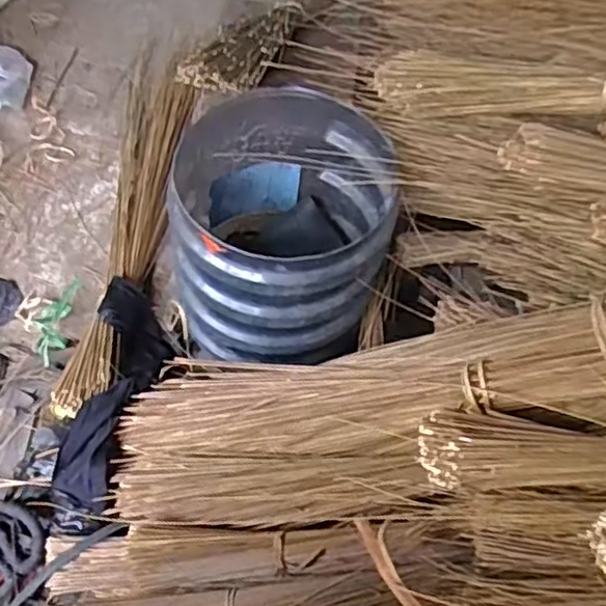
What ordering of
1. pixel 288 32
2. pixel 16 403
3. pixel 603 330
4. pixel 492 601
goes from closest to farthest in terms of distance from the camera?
pixel 492 601, pixel 603 330, pixel 16 403, pixel 288 32

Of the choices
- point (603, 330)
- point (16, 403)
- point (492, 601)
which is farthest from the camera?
point (16, 403)

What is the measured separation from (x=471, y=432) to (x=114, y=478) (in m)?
0.406

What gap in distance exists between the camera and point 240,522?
2.397 ft

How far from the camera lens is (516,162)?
2.367ft

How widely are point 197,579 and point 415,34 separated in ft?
2.332

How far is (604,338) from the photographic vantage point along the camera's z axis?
2.275 feet

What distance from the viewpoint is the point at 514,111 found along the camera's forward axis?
78.7 centimetres

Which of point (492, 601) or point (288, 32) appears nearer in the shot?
point (492, 601)

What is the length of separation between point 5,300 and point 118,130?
38.5 centimetres

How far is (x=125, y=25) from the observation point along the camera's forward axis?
1.377 meters

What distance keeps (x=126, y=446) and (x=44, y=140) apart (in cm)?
63.1

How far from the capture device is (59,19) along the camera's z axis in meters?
1.385

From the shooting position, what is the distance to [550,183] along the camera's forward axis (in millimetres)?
729

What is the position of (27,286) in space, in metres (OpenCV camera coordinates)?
(-0.418, -0.025, 1.001)

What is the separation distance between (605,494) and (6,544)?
646 mm

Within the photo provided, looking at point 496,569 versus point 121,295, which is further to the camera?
point 121,295

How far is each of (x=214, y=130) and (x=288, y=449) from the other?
0.384 m

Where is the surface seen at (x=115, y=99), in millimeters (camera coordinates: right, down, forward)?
(-338, -359, 1236)

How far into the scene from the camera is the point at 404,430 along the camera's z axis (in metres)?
0.734

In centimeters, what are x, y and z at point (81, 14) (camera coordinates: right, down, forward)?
(-44.6, -56.9, 139.2)

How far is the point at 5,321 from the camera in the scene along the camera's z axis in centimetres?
96.6
